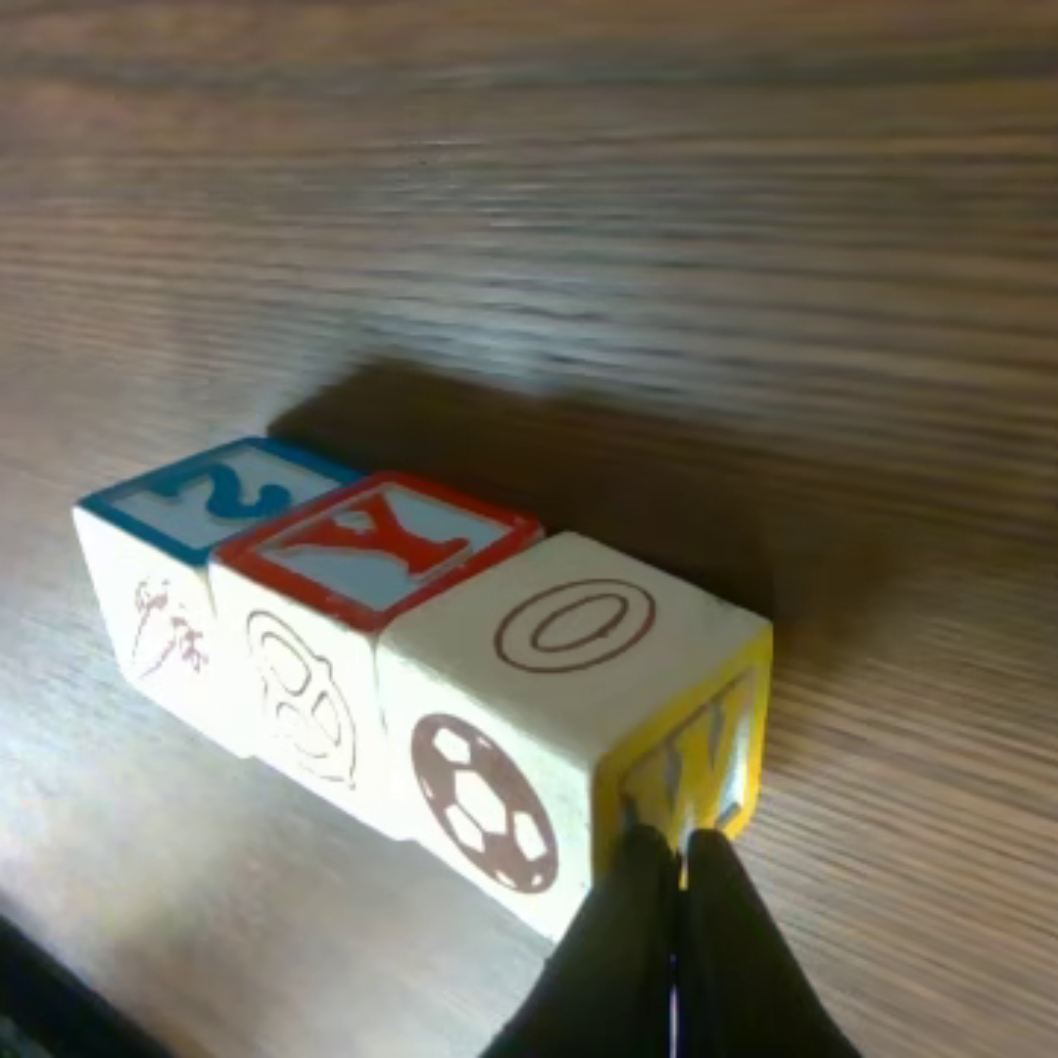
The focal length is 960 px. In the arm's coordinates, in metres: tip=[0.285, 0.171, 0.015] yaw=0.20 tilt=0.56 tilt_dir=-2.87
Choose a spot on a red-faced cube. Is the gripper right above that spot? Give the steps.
Red-faced cube: pixel (374, 548)
Going straight down, the gripper lands at: (748, 779)
Offset right in the picture ≈ -0.047 m
Offset up in the picture ≈ 0.020 m
Picture right, in the arm's axes = (cos(yaw), sin(yaw)) = (cos(0.20), sin(0.20)) = (0.980, 0.199)
Picture up, in the arm's axes = (-sin(yaw), cos(yaw)) = (-0.199, 0.980)
Move = offset right * picture right + offset up * picture up = -0.047 * (0.980, 0.199) + 0.020 * (-0.199, 0.980) = (-0.050, 0.010) m
Goal = tip + move = (0.285, 0.171) + (-0.050, 0.010) = (0.235, 0.181) m
Length of the move = sqrt((-0.050)^2 + 0.010^2) = 0.051 m
Lined up (within 0.02 m)? 0.051 >= 0.02, so no
